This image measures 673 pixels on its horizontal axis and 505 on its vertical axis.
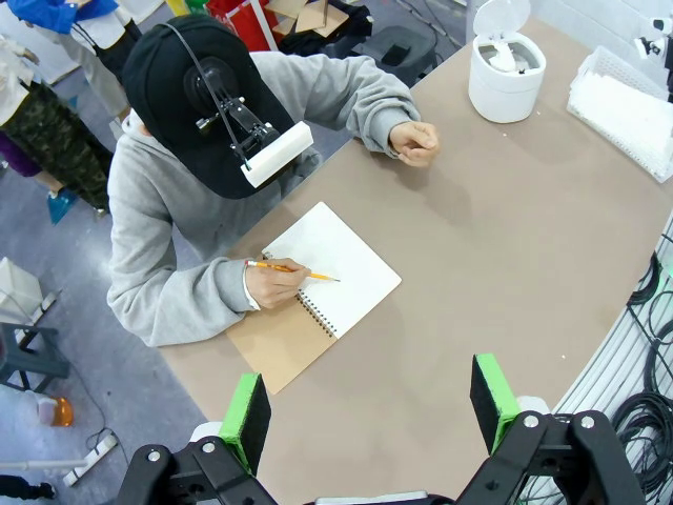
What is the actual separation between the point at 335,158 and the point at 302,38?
110.2 cm

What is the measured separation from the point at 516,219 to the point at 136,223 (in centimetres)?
66.2

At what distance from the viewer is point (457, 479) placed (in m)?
0.490

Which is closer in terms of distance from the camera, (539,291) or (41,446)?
(539,291)

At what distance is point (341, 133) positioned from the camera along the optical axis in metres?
1.846

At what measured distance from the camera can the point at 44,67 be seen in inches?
94.72

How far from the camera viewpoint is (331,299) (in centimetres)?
62.0

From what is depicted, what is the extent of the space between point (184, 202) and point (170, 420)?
124.8cm

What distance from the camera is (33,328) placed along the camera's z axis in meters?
1.572

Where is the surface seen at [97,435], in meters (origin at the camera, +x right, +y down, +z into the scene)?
(-1.185, 0.880, 1.484)

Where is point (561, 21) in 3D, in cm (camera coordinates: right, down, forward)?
(107.7, -112.9, 133.7)

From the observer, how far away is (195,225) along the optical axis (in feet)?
2.266

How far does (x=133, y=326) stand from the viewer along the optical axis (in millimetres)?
612

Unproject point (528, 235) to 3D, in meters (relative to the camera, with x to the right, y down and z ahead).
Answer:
(0.332, -0.039, 0.598)

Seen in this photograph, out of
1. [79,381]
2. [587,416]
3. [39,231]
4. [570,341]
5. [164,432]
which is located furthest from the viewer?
[39,231]

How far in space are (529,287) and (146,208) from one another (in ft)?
2.169

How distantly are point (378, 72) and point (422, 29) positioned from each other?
175.8 cm

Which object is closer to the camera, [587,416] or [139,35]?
[587,416]

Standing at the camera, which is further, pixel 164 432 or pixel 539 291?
pixel 164 432

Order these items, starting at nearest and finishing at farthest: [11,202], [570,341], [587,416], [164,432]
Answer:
[587,416]
[570,341]
[164,432]
[11,202]

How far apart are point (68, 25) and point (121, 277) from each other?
117.7 centimetres

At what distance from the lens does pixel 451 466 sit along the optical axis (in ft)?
1.639

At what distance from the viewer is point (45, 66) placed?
2403 millimetres
